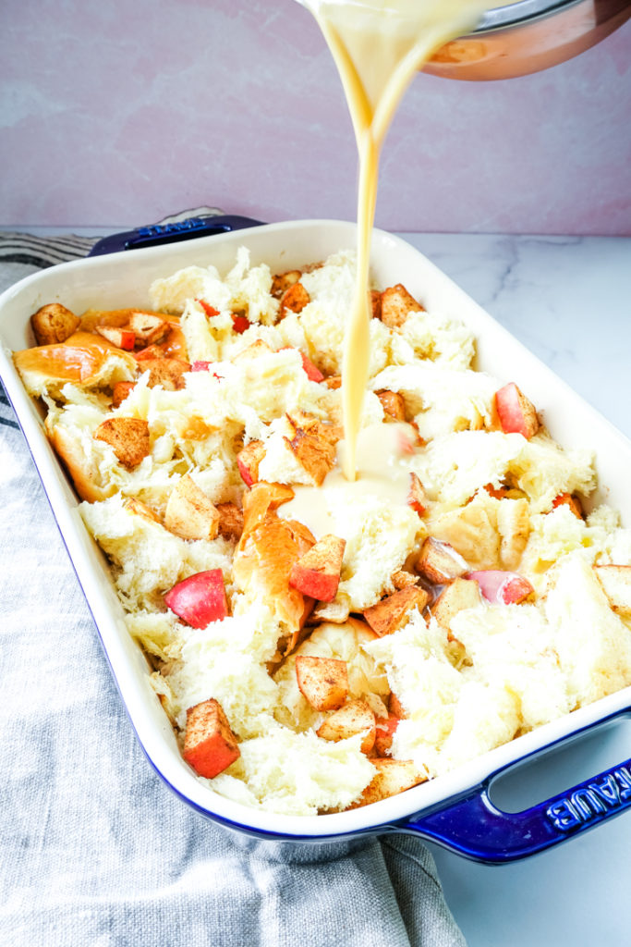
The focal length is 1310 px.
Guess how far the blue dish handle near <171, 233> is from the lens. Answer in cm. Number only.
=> 81.2
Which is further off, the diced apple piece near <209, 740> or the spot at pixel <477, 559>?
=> spot at pixel <477, 559>
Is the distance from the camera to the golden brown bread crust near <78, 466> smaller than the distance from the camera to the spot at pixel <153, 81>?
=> Yes.
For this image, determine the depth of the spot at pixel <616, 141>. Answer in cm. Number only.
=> 92.2
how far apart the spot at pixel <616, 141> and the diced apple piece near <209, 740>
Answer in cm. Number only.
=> 57.2
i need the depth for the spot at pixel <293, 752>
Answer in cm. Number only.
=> 56.0
